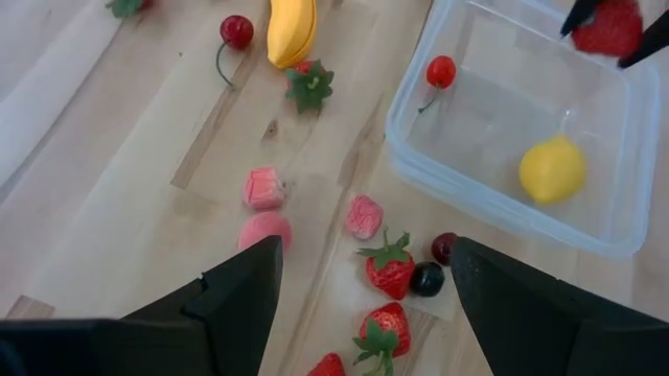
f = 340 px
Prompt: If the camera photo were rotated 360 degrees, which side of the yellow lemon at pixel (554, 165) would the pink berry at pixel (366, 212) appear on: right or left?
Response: left

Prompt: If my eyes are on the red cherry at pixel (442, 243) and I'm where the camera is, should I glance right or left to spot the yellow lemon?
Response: right

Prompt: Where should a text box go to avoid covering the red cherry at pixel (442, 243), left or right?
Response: left

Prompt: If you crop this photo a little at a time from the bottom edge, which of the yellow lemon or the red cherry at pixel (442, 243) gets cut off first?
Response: the red cherry

